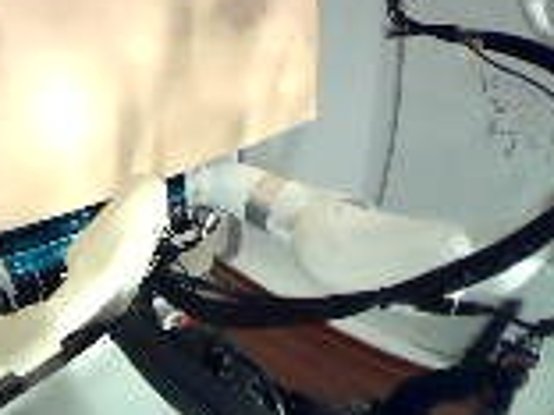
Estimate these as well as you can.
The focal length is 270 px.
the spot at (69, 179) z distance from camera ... 10.0 inches
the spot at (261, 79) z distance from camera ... 19.1 inches
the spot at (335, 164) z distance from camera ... 49.3 inches
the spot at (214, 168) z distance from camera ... 18.7 inches
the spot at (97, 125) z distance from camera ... 10.0 inches
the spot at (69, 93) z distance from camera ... 8.2 inches
